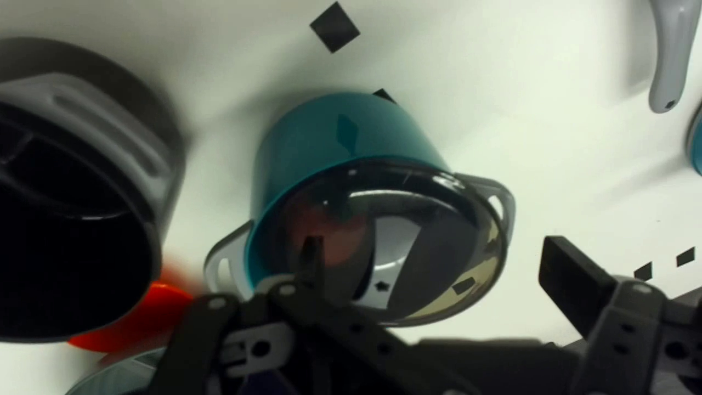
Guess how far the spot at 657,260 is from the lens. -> Maybe 15.4 inches.
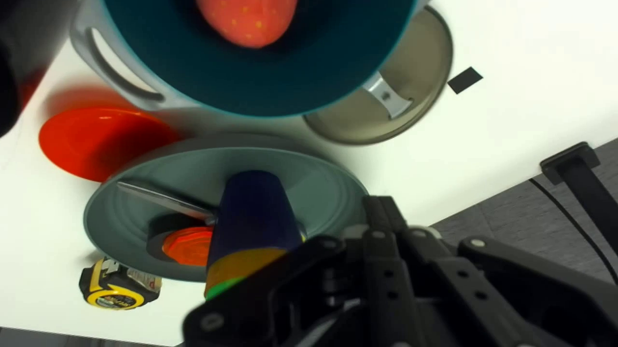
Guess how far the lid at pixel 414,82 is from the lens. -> Maybe 10.3 inches.
